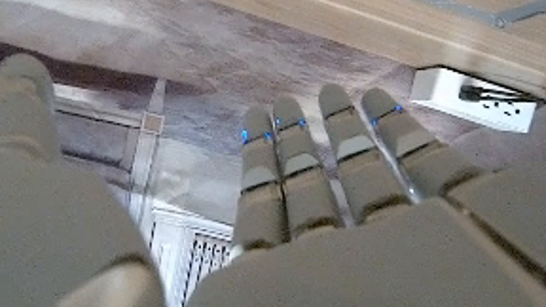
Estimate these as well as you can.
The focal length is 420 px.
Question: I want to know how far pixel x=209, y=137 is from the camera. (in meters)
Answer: about 0.577 m

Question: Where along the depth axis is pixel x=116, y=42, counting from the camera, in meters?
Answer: about 0.570 m

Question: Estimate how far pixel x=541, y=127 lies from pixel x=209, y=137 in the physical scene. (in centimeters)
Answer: about 48.1 cm

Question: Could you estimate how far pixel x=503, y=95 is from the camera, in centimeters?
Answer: about 56.3 cm

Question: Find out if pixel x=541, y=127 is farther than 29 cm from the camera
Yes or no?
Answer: yes

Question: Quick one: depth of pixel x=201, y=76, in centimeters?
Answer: about 58.1 cm

